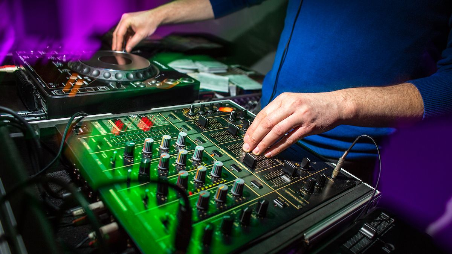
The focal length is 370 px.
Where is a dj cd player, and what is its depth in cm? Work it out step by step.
Location: (99, 83)
Edge pixels: (17, 79), (198, 85)
Size in the image = √((198 − 17)² + (85 − 79)²) = 181 px
Actual size ≈ 36.8 cm
Depth = focal length × actual size / size in the image = 370 × 36.8 / 181 = 75.2 cm
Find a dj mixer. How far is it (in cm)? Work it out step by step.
Location: (208, 181)
Edge pixels: (66, 152), (375, 200)
Size in the image = √((375 − 66)² + (200 − 152)²) = 313 px
Actual size ≈ 46.7 cm
Depth = focal length × actual size / size in the image = 370 × 46.7 / 313 = 55.2 cm
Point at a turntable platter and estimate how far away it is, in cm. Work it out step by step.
Location: (115, 67)
Edge pixels: (68, 64), (158, 69)
Size in the image = √((158 − 68)² + (69 − 64)²) = 90 px
Actual size ≈ 19.1 cm
Depth = focal length × actual size / size in the image = 370 × 19.1 / 90 = 78.5 cm
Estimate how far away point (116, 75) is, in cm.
76.1
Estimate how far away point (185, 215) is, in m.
0.438
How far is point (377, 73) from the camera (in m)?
0.821
